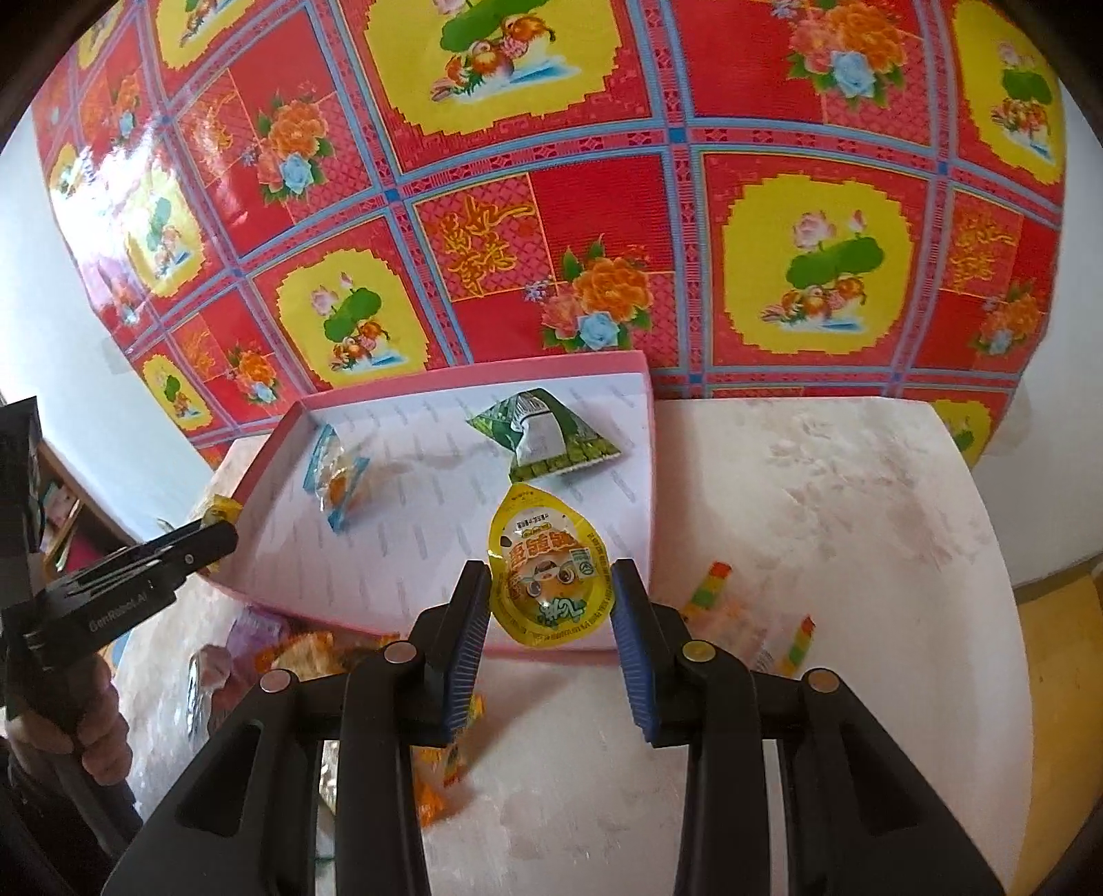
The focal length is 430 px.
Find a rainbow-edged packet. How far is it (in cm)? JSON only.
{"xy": [758, 620], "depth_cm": 13.6}
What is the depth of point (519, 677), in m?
0.16
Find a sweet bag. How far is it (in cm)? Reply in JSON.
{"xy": [336, 482], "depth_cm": 24.3}
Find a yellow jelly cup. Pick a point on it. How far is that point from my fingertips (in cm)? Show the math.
Where the fingertips would meet: pixel (555, 579), depth ≈ 12.9 cm
Yellow jelly cup: pixel (549, 577), depth ≈ 11.2 cm
Ahead = object depth - fingertip depth = 11.2 - 12.9 = -1.7 cm
Right of the fingertips ≈ -0.2 cm
Down from the fingertips ≈ -0.5 cm
Distance = √(ahead² + right² + down²) = √((-1.7)² + (-0.2)² + (-0.5)²) = 1.8 cm
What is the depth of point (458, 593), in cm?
9.9
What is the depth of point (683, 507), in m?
0.20
